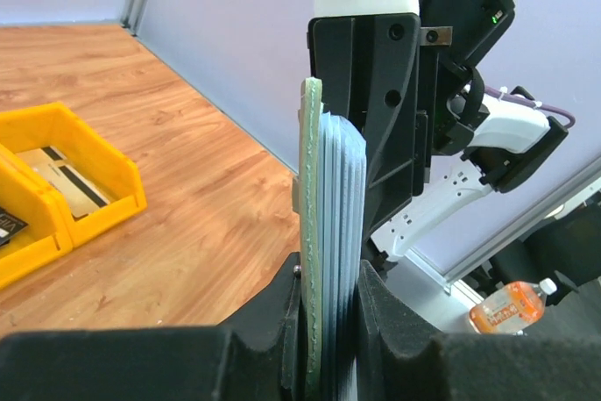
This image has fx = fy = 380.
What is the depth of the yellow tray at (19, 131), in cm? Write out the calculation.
Real size ≈ 18.6 cm
Edges: (19, 110), (119, 222)
Apparent size = √((119 − 19)² + (222 − 110)²) = 150 px
Depth = focal length × real size / apparent size = 380 × 18.6 / 150 = 47.1 cm
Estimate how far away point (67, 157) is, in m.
0.551
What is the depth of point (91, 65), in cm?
72.3
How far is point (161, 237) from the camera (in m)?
0.571
